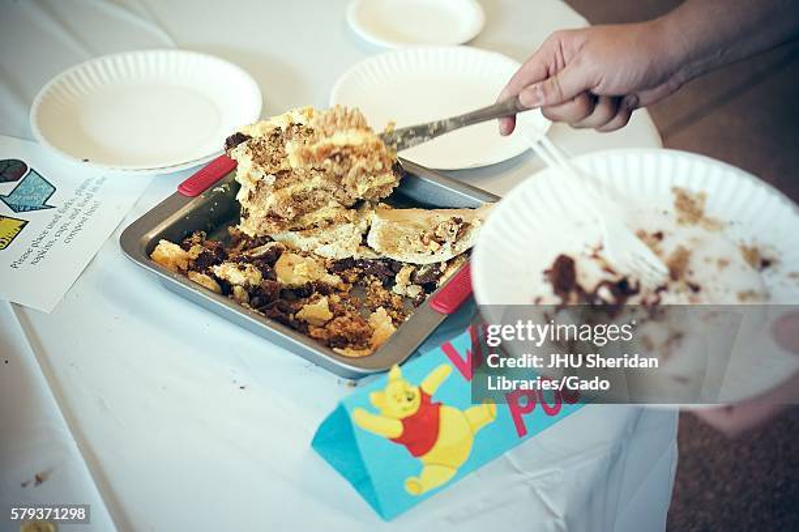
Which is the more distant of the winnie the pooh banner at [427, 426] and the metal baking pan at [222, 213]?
the metal baking pan
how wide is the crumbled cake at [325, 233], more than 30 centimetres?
no
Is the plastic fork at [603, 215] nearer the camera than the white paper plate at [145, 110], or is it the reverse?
The nearer one is the plastic fork.
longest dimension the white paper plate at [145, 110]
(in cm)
It's 22.7 centimetres long.
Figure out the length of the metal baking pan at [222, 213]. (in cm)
It's about 28.6 centimetres long.
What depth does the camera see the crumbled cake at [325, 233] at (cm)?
About 85.7 centimetres from the camera.
